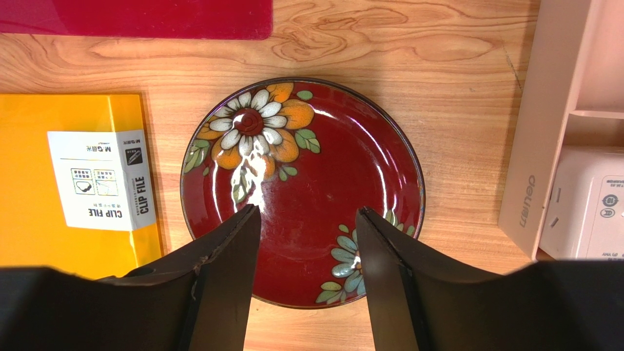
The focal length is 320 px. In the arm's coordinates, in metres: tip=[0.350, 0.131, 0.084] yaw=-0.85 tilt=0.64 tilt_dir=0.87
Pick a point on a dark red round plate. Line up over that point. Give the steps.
Dark red round plate: at (322, 146)
Going straight down, the gripper lands at: (317, 178)
Offset right in the picture ~ 0.004 m
Offset up in the picture ~ 0.022 m
Picture right, in the arm's axes = (cos(yaw), sin(yaw)) = (cos(-0.85), sin(-0.85)) = (0.660, -0.751)
Picture up, in the arm's axes = (-sin(yaw), cos(yaw)) = (0.751, 0.660)
Move = offset right * picture right + offset up * picture up = 0.004 * (0.660, -0.751) + 0.022 * (0.751, 0.660) = (0.019, 0.012) m
Target = tip + move = (0.350, 0.131) + (0.019, 0.012) = (0.369, 0.143) m
Distance to move = sqrt(0.019**2 + 0.012**2) = 0.022 m
Lined up to begin with (within 0.02 m)? 0.022 >= 0.02, so no
